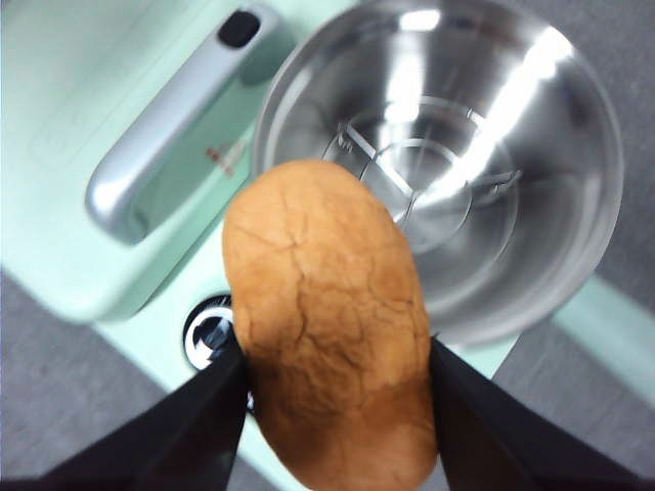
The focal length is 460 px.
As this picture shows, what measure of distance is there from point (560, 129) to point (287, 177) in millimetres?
148

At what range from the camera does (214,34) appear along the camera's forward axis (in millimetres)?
223

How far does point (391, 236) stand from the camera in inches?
4.72

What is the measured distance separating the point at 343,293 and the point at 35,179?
0.740 ft

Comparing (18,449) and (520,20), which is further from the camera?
(18,449)

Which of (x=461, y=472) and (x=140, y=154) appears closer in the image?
(x=461, y=472)

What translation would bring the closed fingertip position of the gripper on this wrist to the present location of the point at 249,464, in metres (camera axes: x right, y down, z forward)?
(-0.059, 0.119, 0.189)

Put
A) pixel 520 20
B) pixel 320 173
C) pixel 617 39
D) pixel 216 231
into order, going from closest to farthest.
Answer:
pixel 320 173 < pixel 520 20 < pixel 216 231 < pixel 617 39

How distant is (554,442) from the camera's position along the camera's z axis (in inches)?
2.94

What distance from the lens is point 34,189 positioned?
0.254 metres

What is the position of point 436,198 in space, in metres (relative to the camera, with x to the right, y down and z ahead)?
(0.057, -0.026, 0.262)

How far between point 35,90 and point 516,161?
0.883ft

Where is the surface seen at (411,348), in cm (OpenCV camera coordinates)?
(1.8, 2.5, 11.0)

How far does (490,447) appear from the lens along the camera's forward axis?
78mm

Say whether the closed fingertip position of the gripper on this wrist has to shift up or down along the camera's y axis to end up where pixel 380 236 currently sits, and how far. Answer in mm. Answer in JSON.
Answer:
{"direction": "up", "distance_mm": 31}

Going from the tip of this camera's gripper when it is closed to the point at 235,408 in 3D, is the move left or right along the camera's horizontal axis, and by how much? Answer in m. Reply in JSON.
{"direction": "left", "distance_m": 0.023}

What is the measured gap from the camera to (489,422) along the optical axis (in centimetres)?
8.0

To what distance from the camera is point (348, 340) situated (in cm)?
10.8

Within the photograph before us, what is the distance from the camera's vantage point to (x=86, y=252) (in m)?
0.247

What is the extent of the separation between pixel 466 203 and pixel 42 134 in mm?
240

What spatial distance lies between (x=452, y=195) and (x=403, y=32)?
92mm

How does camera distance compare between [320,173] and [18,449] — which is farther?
[18,449]

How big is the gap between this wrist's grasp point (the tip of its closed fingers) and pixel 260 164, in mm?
102

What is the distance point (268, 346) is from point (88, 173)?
0.641ft

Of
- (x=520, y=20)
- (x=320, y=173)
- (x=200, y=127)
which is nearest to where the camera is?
(x=320, y=173)

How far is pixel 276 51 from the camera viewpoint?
23.6 centimetres

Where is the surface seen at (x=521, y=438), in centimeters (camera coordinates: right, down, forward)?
(3.0, 3.2, 7.6)
